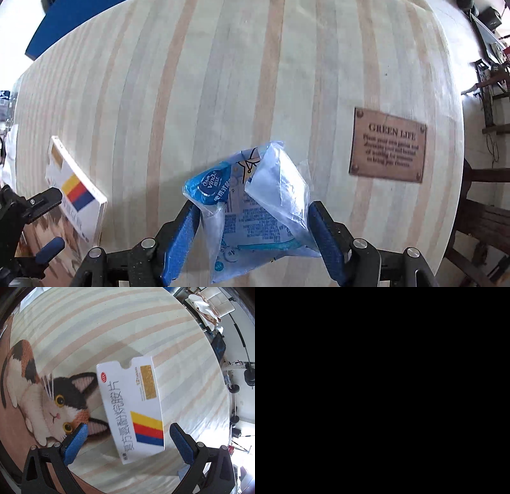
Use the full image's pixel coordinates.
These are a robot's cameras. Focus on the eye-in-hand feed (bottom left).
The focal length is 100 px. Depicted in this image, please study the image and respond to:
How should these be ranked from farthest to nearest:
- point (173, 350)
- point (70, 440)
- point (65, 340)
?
point (173, 350) → point (65, 340) → point (70, 440)

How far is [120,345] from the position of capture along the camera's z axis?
0.412 ft

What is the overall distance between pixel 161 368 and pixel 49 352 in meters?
0.17

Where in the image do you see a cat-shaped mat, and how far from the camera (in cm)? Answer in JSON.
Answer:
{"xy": [51, 401], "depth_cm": 10.9}

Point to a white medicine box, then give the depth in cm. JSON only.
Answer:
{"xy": [132, 404], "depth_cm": 11.6}

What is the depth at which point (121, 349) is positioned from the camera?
0.414 ft

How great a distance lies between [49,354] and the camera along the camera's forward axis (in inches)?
4.20

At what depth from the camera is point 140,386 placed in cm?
11.7

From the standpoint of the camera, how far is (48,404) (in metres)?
0.11

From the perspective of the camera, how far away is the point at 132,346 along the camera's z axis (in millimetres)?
129

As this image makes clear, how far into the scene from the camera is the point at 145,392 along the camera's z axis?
118 mm

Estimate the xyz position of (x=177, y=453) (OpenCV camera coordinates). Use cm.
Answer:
(9.8, 12.2, 14.8)

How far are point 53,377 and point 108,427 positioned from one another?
0.11 metres

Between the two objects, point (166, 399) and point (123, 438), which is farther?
point (166, 399)

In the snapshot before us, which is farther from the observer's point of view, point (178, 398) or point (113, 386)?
point (178, 398)

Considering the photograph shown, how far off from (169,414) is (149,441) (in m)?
0.05

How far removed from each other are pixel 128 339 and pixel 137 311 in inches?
2.50

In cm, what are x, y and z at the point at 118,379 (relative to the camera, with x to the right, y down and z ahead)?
(-1.1, -1.3, 11.2)

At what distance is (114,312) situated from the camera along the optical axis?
0.399ft
